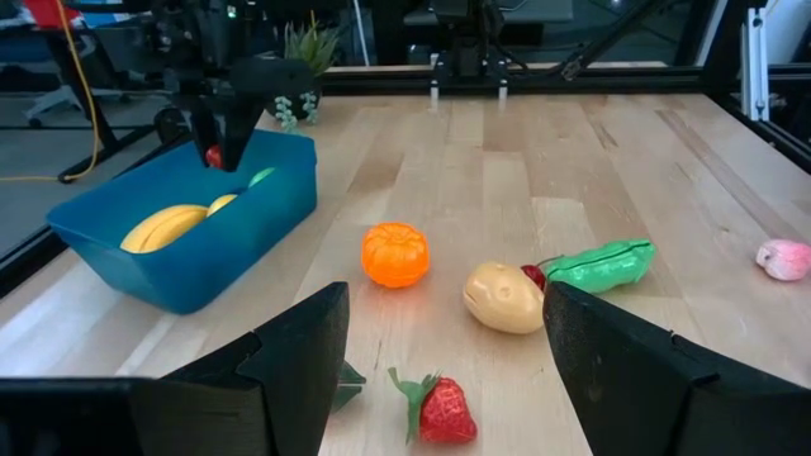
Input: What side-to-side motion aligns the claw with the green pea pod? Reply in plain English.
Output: 0.121 metres right or so.
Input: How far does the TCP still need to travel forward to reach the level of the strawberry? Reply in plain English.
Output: That'd be 0.066 metres.
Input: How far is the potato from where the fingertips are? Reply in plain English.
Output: It's 0.156 metres.
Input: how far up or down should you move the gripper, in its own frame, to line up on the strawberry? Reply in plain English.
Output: Move 0.098 metres down.
